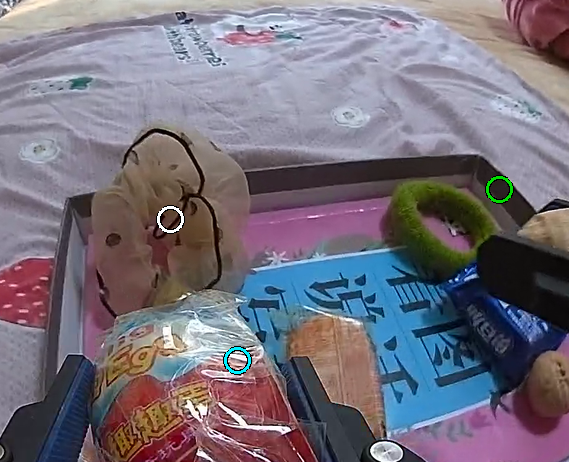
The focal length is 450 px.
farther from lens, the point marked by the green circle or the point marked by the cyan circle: point marked by the green circle
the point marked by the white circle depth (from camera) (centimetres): 22.7
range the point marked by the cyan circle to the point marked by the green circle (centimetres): 28.2
